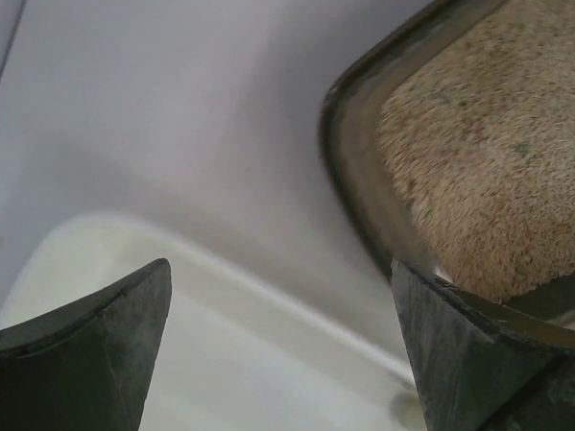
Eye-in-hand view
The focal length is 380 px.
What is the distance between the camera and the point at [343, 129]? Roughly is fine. 26 cm
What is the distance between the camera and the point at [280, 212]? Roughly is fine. 36 cm
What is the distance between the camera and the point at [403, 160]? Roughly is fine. 32 cm
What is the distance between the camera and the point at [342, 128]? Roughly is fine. 26 cm
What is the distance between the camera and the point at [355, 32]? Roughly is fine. 33 cm
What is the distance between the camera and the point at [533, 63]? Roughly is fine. 31 cm
